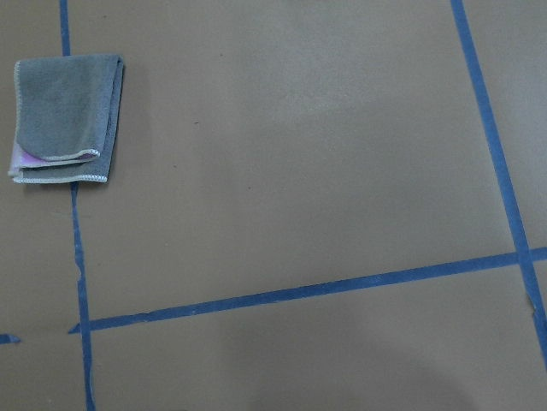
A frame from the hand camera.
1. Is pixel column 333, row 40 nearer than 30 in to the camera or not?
yes
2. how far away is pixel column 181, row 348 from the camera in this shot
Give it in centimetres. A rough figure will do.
approx. 37 cm
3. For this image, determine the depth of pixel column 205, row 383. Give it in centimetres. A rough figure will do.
approx. 36 cm
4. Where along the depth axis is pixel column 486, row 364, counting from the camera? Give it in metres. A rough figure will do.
approx. 0.32 m
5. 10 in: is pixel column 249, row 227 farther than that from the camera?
yes
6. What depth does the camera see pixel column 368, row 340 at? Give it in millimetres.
approx. 336 mm
